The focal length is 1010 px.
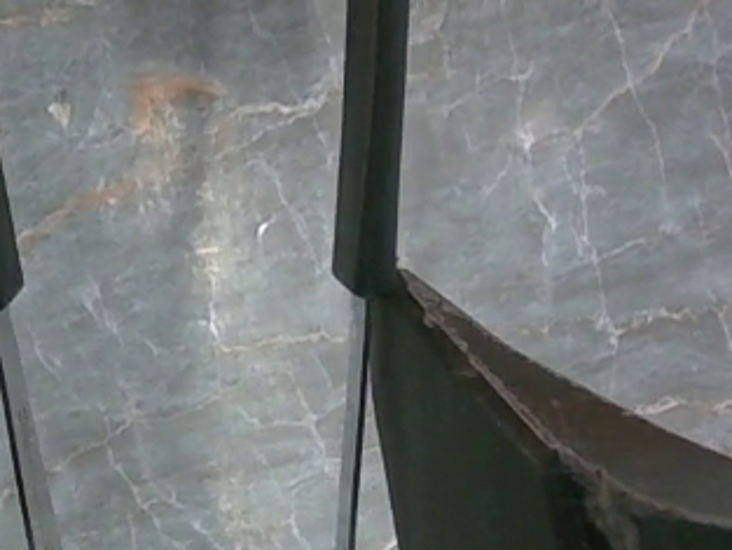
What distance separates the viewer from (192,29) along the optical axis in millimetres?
196

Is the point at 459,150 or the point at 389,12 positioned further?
the point at 459,150

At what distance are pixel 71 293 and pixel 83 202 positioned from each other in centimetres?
2.2

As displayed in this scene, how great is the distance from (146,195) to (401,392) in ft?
0.328

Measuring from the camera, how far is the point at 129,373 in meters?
0.229

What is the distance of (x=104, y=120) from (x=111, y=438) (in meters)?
0.079

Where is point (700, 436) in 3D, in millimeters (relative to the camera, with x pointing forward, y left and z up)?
(282, -83, -40)

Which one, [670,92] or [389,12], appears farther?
[670,92]

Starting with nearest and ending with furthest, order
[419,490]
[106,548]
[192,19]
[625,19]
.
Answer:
1. [419,490]
2. [192,19]
3. [625,19]
4. [106,548]

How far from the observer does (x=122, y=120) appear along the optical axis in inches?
7.92

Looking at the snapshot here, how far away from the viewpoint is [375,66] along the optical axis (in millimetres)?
137

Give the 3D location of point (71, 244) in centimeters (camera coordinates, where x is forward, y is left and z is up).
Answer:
(21.1, 6.3, 0.6)

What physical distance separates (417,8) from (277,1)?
0.096ft

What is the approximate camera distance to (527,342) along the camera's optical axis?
254 mm

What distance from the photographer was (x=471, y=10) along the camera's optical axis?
0.691 ft

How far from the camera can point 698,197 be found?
247 mm

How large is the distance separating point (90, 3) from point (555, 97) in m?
0.101

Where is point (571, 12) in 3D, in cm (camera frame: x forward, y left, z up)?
(21.7, -4.2, 5.5)

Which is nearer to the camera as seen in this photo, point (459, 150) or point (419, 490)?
point (419, 490)

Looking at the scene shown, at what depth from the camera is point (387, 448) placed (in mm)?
141

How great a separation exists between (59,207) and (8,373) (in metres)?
0.043

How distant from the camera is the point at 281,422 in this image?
24.7cm

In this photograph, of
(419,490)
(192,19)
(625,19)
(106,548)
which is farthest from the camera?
(106,548)
